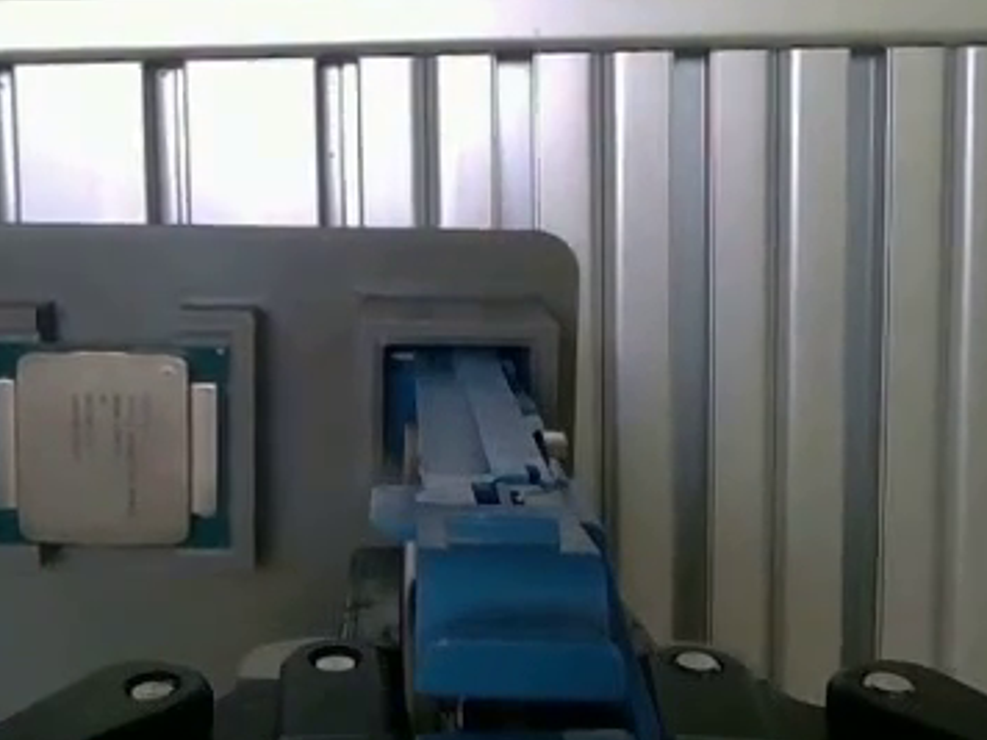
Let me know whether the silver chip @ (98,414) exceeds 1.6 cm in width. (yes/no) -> yes
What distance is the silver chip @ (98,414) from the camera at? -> 23 cm from the camera.
